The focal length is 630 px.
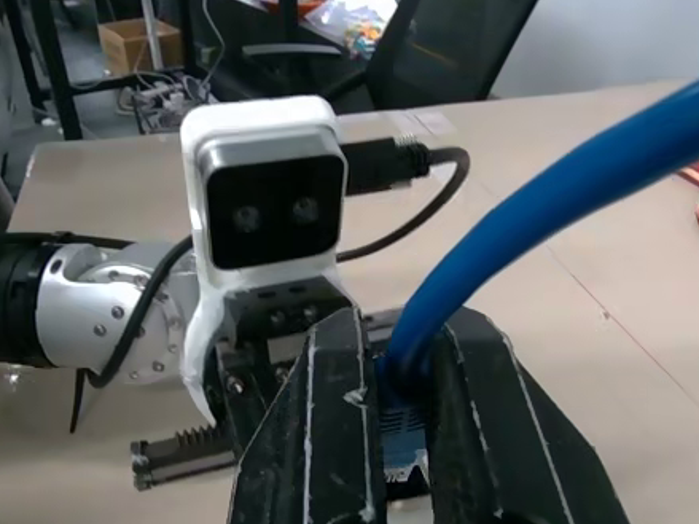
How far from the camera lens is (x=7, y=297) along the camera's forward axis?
0.256m

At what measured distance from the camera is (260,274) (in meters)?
0.201

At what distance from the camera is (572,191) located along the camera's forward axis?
62 millimetres

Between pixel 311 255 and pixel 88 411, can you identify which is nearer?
pixel 311 255

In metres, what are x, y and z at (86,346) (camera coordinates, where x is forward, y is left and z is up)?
(0.262, 0.111, -0.036)

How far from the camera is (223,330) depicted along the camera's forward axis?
196 millimetres

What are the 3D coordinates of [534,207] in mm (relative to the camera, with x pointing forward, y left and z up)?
(64, -18, 5)

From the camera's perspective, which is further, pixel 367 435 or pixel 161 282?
pixel 161 282

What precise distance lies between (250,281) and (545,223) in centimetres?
14.7

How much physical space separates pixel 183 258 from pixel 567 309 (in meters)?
0.252

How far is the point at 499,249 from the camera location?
0.066m

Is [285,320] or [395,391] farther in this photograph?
[285,320]

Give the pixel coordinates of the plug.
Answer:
(403, 434)

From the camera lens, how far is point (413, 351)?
0.260 feet

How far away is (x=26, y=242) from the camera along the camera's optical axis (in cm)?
27.0

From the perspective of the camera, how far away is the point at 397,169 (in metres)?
0.206

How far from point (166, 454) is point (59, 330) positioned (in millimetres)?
102

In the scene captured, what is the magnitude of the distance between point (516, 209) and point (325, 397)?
29 mm
